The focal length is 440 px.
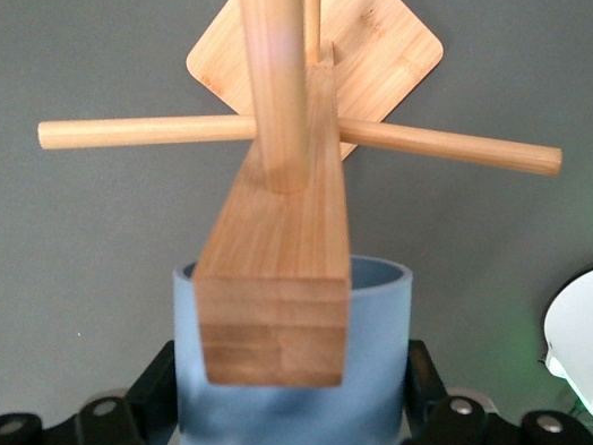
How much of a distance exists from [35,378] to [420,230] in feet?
1.727

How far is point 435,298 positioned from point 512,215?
124 millimetres

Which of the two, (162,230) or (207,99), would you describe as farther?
(162,230)

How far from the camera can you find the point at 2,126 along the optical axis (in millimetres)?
425

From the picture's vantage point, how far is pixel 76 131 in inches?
6.09

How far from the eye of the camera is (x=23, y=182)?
453 mm

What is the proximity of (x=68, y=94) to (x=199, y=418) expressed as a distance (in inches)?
14.96

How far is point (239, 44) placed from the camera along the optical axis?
365mm

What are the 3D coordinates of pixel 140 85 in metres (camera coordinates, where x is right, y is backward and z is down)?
(-0.141, -0.398, -0.124)

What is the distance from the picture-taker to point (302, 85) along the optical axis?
0.281ft

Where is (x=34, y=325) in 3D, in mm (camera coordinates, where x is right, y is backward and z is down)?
(-317, -545, 124)

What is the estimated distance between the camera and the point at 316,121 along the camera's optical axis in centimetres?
14.4

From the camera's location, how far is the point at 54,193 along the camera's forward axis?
45.6 centimetres

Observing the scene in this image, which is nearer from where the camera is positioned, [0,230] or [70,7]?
[70,7]

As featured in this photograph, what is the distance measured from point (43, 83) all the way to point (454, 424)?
0.438m

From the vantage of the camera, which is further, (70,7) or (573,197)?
(573,197)

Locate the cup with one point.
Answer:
(290, 393)

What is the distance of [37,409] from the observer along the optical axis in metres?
0.616
